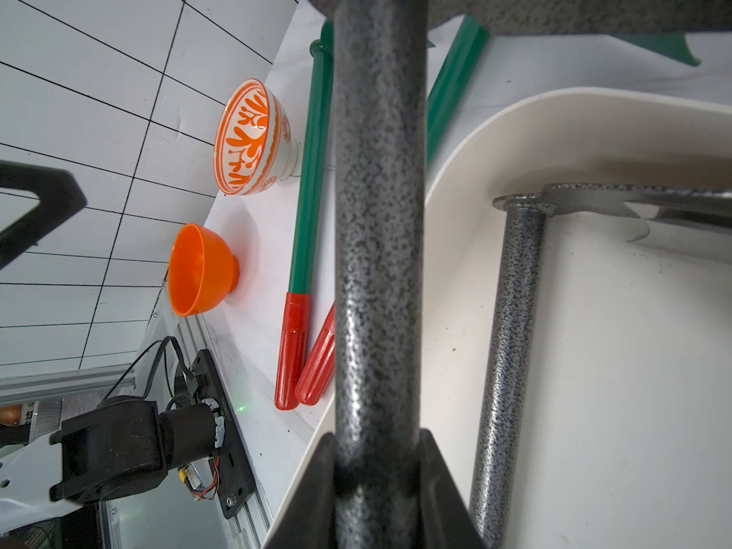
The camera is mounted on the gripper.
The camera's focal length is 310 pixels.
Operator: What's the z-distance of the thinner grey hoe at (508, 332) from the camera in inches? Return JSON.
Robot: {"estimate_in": 6.8}
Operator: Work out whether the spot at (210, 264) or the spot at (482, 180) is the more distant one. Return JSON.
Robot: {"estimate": "spot at (210, 264)"}
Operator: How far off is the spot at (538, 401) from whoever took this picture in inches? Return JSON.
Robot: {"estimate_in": 7.1}
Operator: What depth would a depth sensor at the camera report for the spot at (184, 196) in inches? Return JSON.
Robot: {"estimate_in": 19.5}
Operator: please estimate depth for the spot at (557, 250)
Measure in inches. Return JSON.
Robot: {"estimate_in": 7.2}
